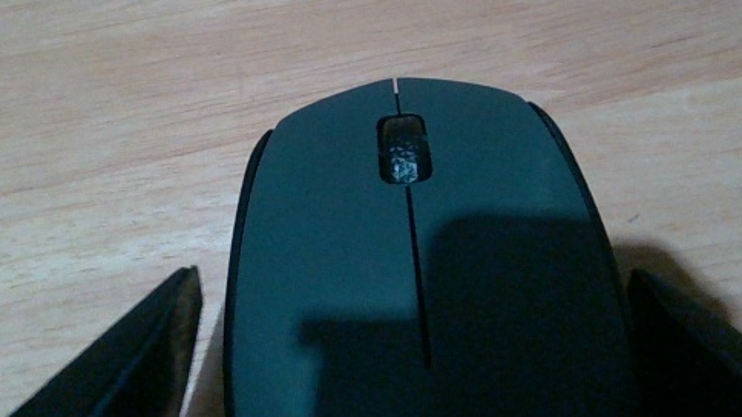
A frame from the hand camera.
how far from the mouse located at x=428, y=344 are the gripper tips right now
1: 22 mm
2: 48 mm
1: 22 mm

